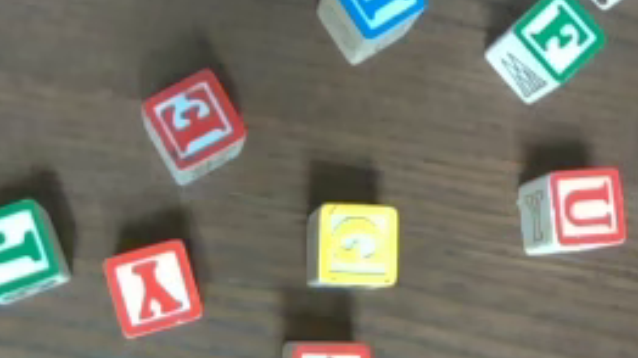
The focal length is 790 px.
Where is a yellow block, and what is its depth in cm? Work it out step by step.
Location: (356, 227)
Edge pixels: (317, 245), (398, 245)
Size in pixels = 398 - 317 = 81 px
True size: about 3.1 cm
Depth = focal length * true size / size in pixels = 790 * 3.1 / 81 = 30.2 cm
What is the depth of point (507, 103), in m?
0.343
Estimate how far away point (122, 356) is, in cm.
31.8
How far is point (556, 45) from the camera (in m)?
0.315
